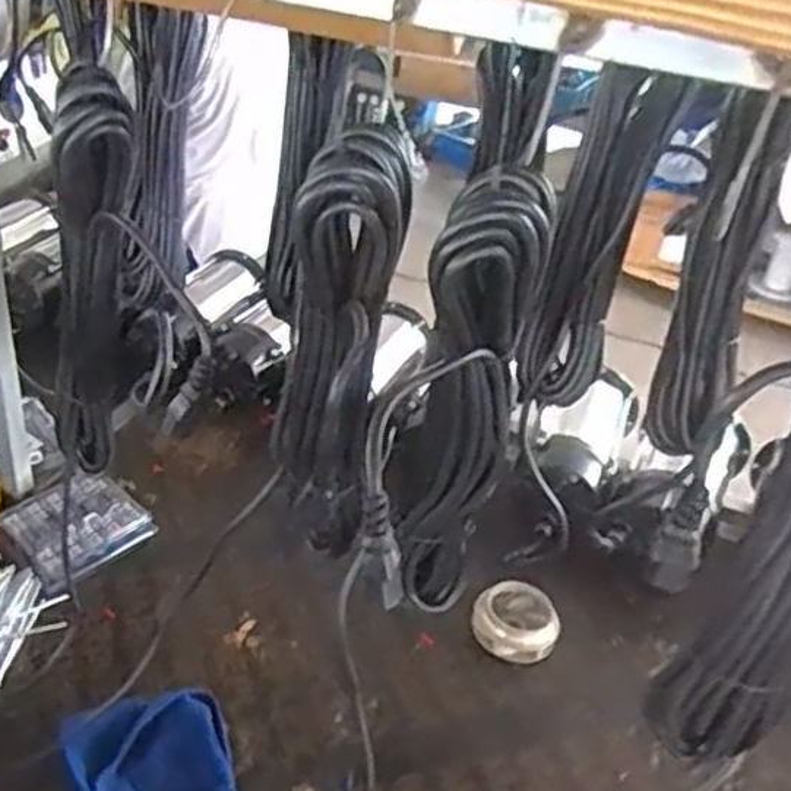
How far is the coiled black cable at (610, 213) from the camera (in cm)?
83.0
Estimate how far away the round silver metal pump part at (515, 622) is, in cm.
109.1
